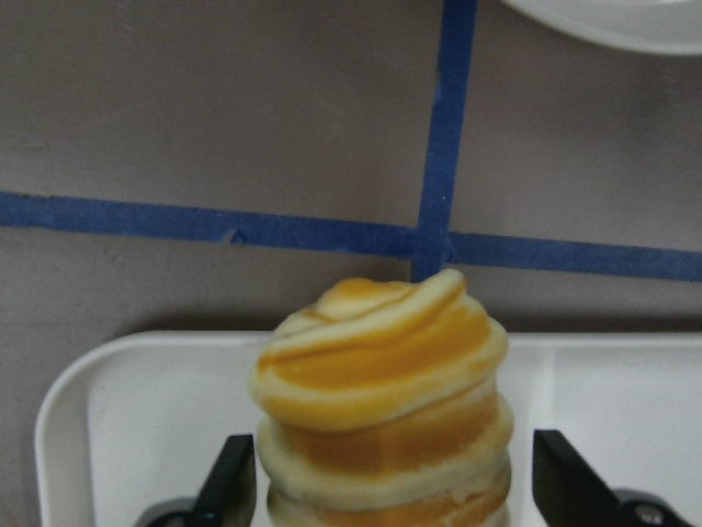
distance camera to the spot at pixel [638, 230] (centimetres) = 16.7
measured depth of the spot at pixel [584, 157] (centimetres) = 16.0
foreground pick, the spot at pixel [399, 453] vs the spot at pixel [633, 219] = spot at pixel [399, 453]
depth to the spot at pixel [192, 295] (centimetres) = 15.5
